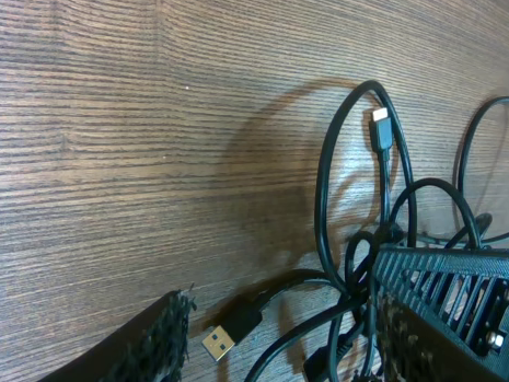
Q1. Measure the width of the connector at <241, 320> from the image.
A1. 15 mm

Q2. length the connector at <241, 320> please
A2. 32 mm

